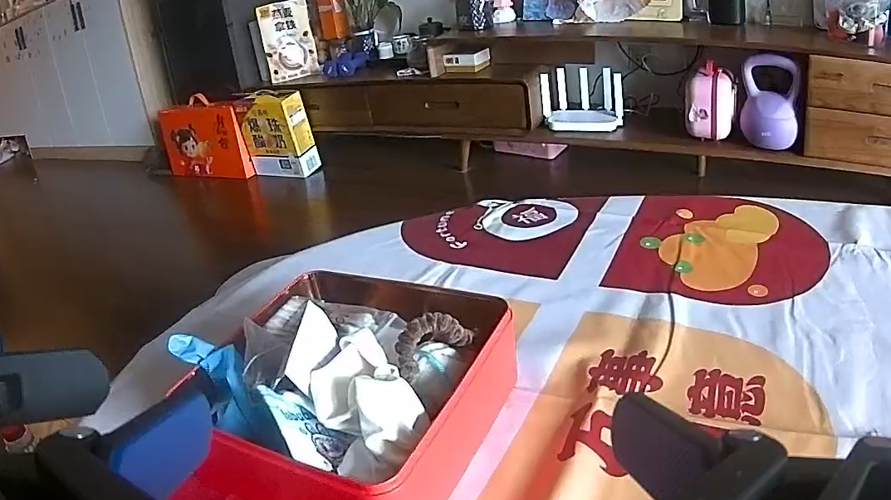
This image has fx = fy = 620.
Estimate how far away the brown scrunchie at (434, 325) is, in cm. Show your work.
Physical size ≈ 4.6 cm
Edges: (397, 357), (459, 321)
Size in the image = √((459 − 397)² + (357 − 321)²) = 72 px
Distance = focal length × physical size / size in the image = 620 × 4.6 / 72 = 39.6 cm
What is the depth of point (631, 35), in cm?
163.7
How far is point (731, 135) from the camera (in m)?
1.65
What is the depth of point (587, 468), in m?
0.35
